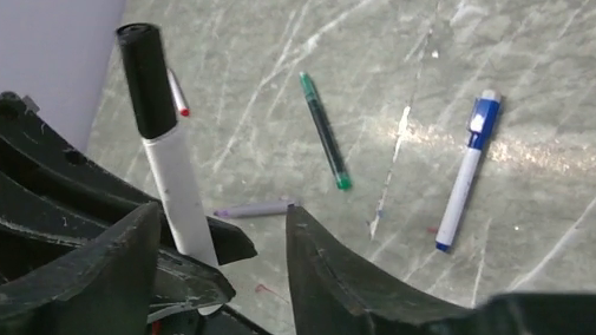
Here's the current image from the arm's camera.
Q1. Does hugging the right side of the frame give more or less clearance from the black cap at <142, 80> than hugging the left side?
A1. more

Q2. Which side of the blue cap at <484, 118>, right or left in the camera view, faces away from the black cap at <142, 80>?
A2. right

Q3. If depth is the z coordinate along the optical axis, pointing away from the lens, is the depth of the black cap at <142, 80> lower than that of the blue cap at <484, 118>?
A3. yes

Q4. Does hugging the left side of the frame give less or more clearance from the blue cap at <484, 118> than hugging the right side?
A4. more

